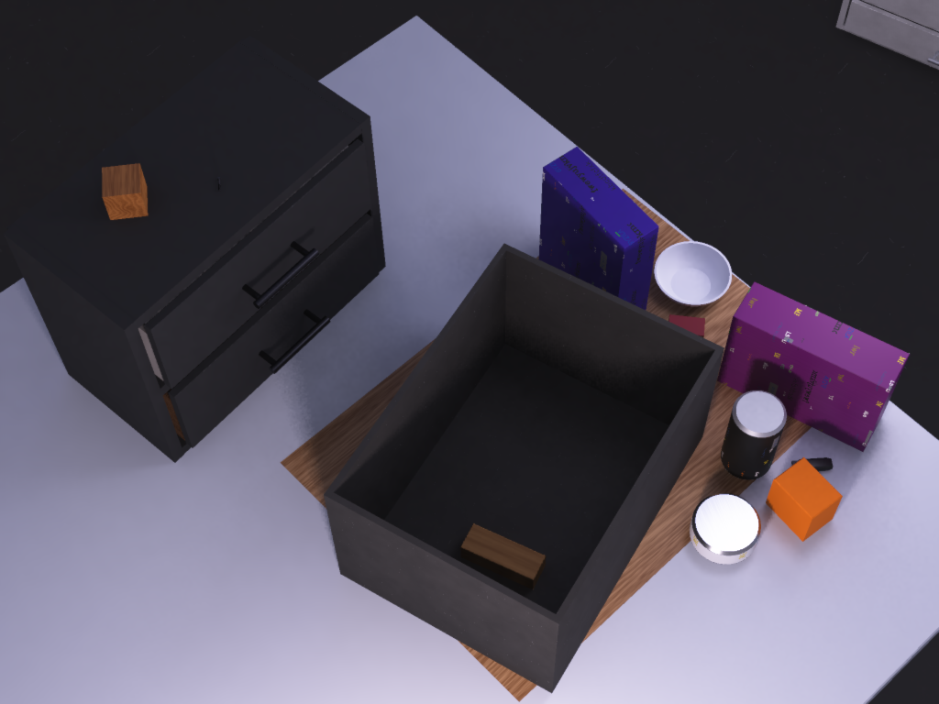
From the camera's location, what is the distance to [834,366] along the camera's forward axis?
185.4 centimetres

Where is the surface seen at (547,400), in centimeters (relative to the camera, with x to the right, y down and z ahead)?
(10.3, 6.3, 200.9)

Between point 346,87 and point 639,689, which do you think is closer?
point 639,689

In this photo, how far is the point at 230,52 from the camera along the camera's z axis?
1916mm

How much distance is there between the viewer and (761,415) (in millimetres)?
1856

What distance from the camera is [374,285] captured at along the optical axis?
211.2cm

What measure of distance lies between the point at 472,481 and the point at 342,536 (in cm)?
23.6

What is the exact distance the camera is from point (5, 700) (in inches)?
71.11

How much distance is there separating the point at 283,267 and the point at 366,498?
305 millimetres

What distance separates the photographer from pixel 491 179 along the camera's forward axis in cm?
220.8

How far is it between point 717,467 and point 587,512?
18.2 cm

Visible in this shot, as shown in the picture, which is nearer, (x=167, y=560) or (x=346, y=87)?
(x=167, y=560)

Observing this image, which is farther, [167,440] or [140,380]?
[167,440]

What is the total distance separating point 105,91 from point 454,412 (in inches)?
72.18

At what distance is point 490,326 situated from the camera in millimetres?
1955

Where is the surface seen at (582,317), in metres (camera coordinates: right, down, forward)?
(0.141, -0.043, 1.896)

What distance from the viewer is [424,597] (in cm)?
178.3
